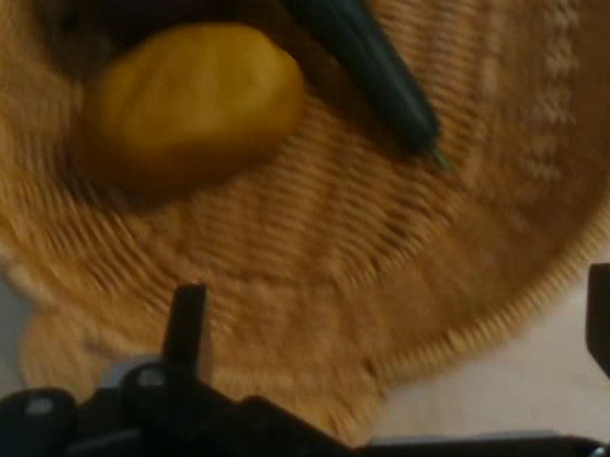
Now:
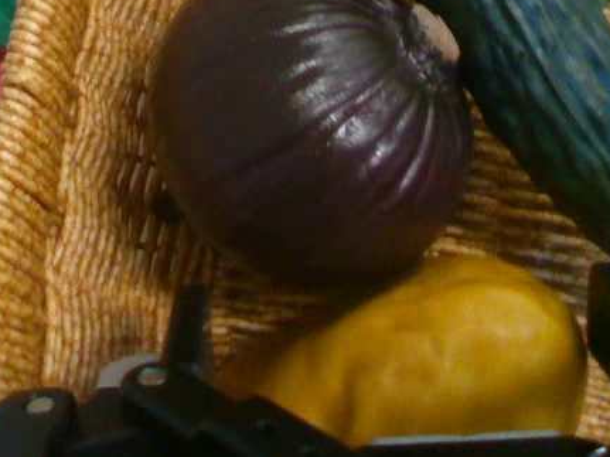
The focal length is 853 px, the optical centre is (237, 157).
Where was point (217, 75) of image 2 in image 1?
out of view
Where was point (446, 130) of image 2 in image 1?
out of view
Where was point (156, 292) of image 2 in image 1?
[52, 70]
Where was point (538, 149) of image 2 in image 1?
out of view
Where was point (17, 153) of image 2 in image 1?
out of view
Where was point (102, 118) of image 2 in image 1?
out of view
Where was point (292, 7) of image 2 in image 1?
out of view
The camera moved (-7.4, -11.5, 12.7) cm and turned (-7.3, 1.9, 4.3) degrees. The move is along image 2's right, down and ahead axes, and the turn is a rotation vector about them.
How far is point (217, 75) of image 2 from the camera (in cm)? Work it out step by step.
Match in image 1: out of view, so can't triangulate
Estimated depth ≈ 18.2 cm
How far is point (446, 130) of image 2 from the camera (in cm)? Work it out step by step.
Match in image 1: out of view, so can't triangulate
Estimated depth ≈ 18.9 cm
